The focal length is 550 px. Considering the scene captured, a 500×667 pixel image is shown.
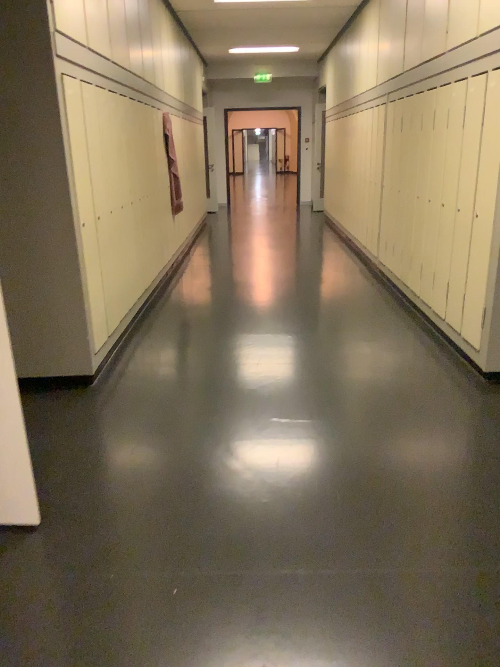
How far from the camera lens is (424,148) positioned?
14.1ft

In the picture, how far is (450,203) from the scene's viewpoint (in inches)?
146

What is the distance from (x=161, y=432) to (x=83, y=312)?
3.05 ft

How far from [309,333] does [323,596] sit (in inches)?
100

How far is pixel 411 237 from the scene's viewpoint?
4.68m

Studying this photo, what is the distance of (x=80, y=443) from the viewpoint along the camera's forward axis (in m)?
2.73

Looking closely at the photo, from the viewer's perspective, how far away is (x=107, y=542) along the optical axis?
6.70 ft

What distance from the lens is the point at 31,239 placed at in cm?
311

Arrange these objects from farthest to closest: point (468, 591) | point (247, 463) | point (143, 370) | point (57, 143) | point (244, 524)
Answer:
point (143, 370) > point (57, 143) > point (247, 463) > point (244, 524) > point (468, 591)

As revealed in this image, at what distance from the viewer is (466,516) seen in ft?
7.07

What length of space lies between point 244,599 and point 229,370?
1.90 m

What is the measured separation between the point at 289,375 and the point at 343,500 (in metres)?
1.28

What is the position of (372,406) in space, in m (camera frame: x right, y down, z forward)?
(0.68, 0.44, 3.05)

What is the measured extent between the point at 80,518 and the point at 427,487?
1.43 metres

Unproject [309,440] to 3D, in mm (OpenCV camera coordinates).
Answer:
(301, 564, 2725)

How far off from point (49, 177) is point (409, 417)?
2325 millimetres

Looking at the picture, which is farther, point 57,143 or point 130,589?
point 57,143

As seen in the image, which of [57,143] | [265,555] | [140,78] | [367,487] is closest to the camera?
[265,555]

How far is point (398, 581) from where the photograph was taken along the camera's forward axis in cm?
184

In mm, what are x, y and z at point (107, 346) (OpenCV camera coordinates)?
(-959, 137, 3721)

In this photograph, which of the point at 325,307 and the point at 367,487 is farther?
the point at 325,307

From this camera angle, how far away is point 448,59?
3664 mm

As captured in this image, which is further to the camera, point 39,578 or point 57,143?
point 57,143
